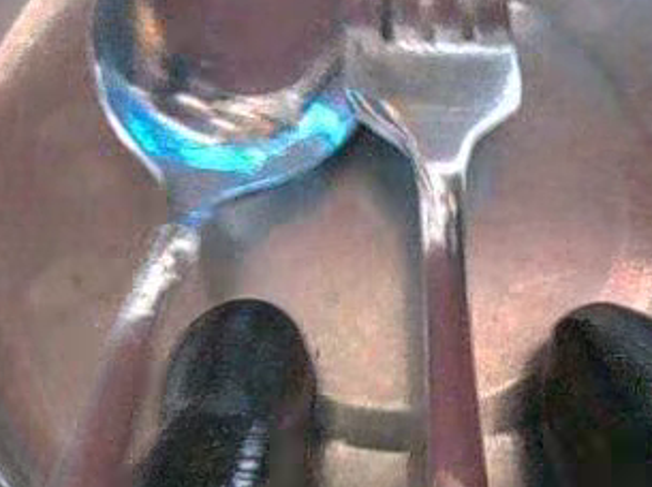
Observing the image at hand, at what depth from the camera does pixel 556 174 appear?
0.125m

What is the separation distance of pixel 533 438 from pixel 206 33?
0.230ft

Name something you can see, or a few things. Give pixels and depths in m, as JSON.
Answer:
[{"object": "fork", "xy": [437, 95], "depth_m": 0.115}, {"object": "spoon", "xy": [212, 28], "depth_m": 0.123}]

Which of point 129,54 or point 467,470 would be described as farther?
point 129,54

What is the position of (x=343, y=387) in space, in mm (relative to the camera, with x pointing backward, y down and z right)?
(-113, 19, 2)

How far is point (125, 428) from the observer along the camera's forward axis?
10.6 cm

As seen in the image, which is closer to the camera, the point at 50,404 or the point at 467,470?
the point at 467,470

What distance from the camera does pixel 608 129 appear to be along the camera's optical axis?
128mm

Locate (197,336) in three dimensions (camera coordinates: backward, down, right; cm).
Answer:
(-9.3, 1.0, -1.4)

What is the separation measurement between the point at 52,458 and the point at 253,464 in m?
0.048

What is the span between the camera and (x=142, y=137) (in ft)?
0.384

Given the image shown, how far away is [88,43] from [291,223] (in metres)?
0.040

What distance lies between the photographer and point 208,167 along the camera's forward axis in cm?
11.7

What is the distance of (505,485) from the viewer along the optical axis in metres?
0.103

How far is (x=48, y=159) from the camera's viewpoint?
12.5 centimetres

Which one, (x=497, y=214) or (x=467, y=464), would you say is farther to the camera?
(x=497, y=214)

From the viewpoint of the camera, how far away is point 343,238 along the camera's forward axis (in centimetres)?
12.1

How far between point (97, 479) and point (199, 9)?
0.065m
